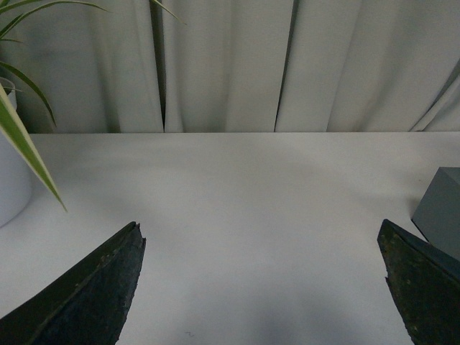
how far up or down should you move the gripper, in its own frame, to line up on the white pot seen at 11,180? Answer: 9.8 cm down
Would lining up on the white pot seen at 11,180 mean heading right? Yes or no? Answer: no
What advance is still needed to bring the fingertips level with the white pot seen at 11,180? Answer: about 19.7 cm
